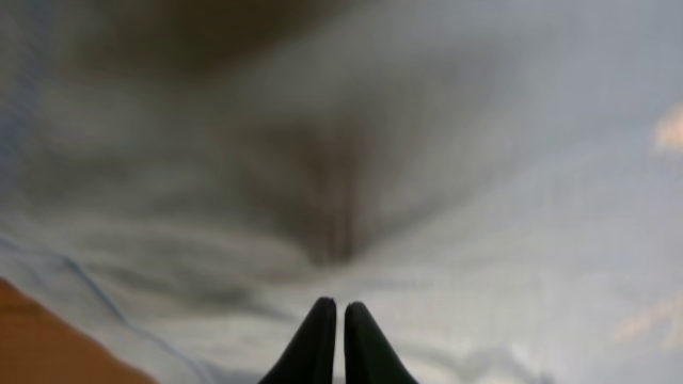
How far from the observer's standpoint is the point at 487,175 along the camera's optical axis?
0.087 metres

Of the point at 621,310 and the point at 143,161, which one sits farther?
the point at 621,310

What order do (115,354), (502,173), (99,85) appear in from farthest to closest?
(115,354)
(502,173)
(99,85)

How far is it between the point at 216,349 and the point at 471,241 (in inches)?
4.22

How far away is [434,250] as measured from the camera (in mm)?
106

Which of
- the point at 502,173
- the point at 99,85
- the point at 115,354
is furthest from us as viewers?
the point at 115,354

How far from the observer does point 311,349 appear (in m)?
0.065

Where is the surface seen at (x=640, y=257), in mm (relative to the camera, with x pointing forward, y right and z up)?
(115, 100, -22)

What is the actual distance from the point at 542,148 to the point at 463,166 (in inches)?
0.75

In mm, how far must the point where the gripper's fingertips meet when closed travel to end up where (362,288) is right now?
23

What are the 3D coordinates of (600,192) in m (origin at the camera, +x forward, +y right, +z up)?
(0.094, 0.070, 0.000)

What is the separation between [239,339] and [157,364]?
0.041m

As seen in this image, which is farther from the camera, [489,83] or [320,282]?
[320,282]

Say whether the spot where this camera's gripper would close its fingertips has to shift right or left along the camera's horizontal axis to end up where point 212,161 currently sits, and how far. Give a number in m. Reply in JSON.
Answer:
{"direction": "left", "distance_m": 0.029}

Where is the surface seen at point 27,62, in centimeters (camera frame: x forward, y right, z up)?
(6.2, -5.7, 2.4)

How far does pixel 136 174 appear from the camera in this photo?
80 mm

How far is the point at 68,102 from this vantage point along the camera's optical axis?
2.67 inches

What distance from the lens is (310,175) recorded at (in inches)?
3.31

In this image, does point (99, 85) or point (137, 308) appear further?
point (137, 308)

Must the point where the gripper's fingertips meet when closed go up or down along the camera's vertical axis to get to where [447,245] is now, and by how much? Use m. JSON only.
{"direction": "up", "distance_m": 0.018}

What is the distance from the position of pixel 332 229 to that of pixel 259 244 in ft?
0.070

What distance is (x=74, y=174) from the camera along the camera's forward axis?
7.9 centimetres

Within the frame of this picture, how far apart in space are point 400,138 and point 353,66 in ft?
0.065

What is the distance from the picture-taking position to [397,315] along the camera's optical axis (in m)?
0.130

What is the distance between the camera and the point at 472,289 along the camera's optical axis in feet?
0.398

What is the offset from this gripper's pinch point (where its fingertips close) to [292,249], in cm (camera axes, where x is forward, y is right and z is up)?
(0.6, -1.4, 1.7)

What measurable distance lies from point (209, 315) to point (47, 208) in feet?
0.196
